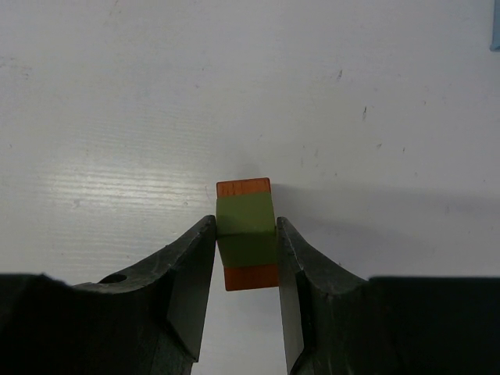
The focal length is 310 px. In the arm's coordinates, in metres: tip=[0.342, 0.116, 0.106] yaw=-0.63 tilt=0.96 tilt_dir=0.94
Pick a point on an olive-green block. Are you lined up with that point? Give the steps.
Olive-green block: pixel (245, 216)
Spot straight below the gripper: (244, 224)
Offset right in the picture ≈ 0.001 m
Offset up in the picture ≈ 0.004 m
Picture right, in the arm's axes = (cos(yaw), sin(yaw)) = (cos(-0.63), sin(-0.63)) = (0.808, -0.589)
Picture up, in the arm's axes = (-sin(yaw), cos(yaw)) = (0.589, 0.808)
Move = offset right × picture right + offset up × picture up = 0.001 × (0.808, -0.589) + 0.004 × (0.589, 0.808) = (0.003, 0.003) m
Goal = tip + move = (0.342, 0.116) + (0.003, 0.003) = (0.345, 0.119) m
Distance to move = √(0.003² + 0.003²) = 0.004 m
Lined up (within 0.02 m)? 0.004 < 0.02, so yes
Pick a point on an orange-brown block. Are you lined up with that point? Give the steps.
Orange-brown block: pixel (255, 276)
Spot straight below the gripper: (244, 224)
Offset right in the picture ≈ 0.005 m
Offset up in the picture ≈ -0.029 m
Picture right, in the arm's axes = (cos(yaw), sin(yaw)) = (cos(-0.63), sin(-0.63)) = (0.808, -0.589)
Picture up, in the arm's axes = (-sin(yaw), cos(yaw)) = (0.589, 0.808)
Move = offset right × picture right + offset up × picture up = 0.005 × (0.808, -0.589) + (-0.029) × (0.589, 0.808) = (-0.013, -0.026) m
Goal = tip + move = (0.342, 0.116) + (-0.013, -0.026) = (0.329, 0.090) m
Distance to move = √((-0.013)² + (-0.026)²) = 0.029 m
Lined up (within 0.02 m)? 0.029 ≥ 0.02, so no
